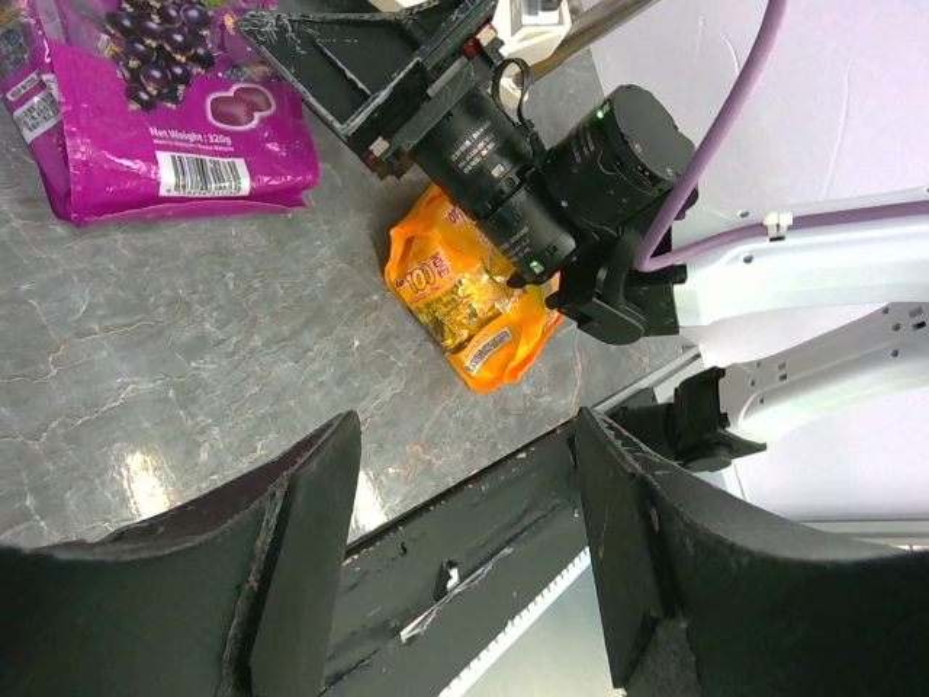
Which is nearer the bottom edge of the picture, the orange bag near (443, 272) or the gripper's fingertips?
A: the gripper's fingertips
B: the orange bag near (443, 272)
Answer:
A
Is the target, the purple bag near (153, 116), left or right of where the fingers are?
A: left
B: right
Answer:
A
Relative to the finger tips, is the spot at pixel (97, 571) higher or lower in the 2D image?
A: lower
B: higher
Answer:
A
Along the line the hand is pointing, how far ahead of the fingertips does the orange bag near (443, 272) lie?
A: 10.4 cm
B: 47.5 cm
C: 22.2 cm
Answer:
C
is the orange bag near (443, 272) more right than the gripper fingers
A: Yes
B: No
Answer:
B
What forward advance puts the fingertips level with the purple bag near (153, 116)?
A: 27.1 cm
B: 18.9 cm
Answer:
B
